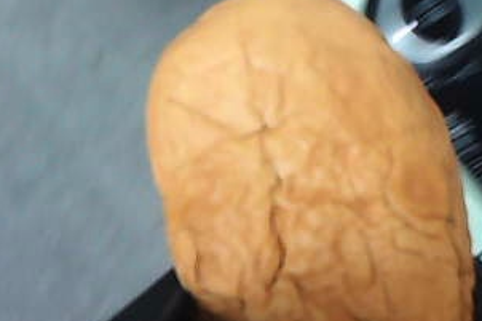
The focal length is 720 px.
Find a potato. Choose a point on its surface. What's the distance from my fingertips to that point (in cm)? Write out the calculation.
Where the fingertips would meet: pixel (334, 285), depth: about 12.3 cm
Potato: pixel (316, 227), depth: about 10.4 cm
Forward = object depth - fingertip depth = 10.4 - 12.3 = -1.9 cm
Right of the fingertips: about -0.3 cm
Down from the fingertips: about -1.3 cm
Distance = sqrt(forward^2 + right^2 + down^2) = sqrt((-1.9)^2 + (-0.3)^2 + (-1.3)^2) = 2.3 cm
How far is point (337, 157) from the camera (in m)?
0.107
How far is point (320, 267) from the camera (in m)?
0.102
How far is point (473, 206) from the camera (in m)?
0.251
